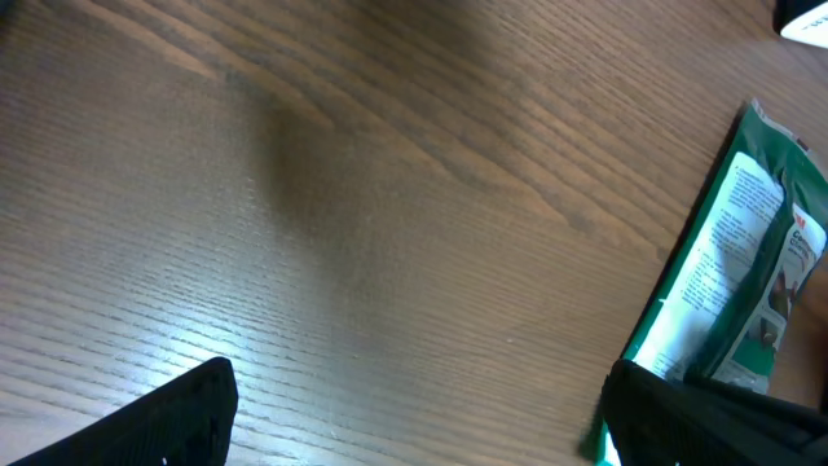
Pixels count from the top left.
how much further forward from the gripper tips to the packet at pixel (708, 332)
Approximately 17.6cm.
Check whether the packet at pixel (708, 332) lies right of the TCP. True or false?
True
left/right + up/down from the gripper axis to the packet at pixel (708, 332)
Right by 21.6cm and down by 13.0cm.
